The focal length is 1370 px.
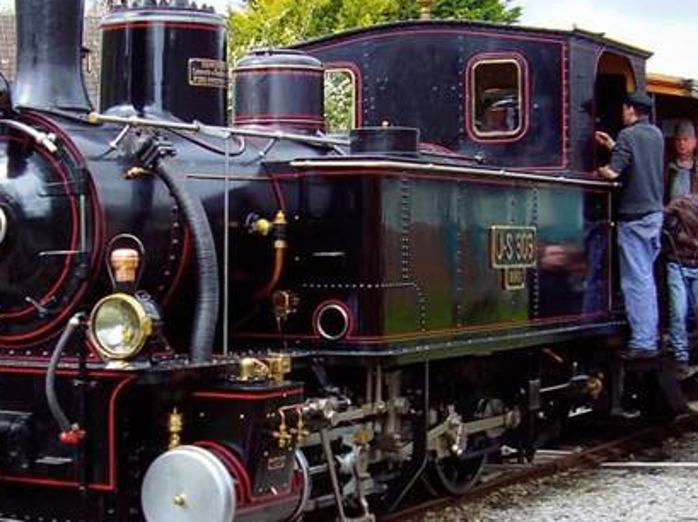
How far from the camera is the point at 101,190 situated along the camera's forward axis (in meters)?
6.36

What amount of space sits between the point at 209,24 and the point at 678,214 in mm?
5353

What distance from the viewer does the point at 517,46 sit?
9687 millimetres

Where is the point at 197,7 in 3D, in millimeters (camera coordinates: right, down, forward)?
(-833, -1390, 7468)

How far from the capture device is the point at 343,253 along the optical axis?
759 centimetres

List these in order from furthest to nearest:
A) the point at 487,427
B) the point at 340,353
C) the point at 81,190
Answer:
the point at 487,427 → the point at 340,353 → the point at 81,190

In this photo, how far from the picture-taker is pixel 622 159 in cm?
1033

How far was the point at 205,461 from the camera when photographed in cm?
596

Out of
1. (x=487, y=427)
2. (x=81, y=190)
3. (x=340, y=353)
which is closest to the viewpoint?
(x=81, y=190)

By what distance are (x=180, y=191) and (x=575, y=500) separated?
14.1 ft

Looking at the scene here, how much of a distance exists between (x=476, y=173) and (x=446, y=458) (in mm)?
1990

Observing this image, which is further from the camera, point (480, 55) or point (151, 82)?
point (480, 55)

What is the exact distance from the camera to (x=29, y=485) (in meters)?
6.43

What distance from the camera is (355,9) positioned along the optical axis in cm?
2478

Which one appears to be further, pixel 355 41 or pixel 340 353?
pixel 355 41

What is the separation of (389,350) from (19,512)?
2.22 meters

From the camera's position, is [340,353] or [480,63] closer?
[340,353]

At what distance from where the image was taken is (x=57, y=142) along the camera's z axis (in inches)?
253

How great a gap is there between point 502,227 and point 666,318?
322 cm

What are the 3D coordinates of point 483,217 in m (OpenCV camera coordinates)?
(0.84, -0.27, 8.63)

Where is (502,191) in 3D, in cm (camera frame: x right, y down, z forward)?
(98, -44, 886)

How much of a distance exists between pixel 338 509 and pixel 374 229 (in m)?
1.56

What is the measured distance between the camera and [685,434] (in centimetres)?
1302
